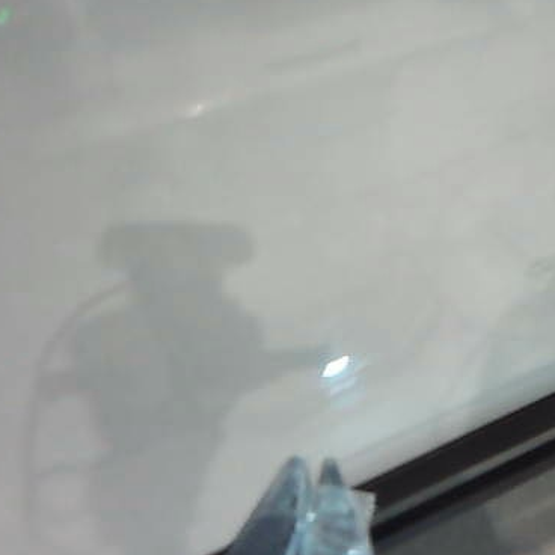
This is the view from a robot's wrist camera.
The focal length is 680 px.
(1) Please tell me the depth of the large glossy pale grey-white whiteboard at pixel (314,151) as seen from the camera. (Unit: m) No need to be exact.
Solution: Roughly 0.45 m.
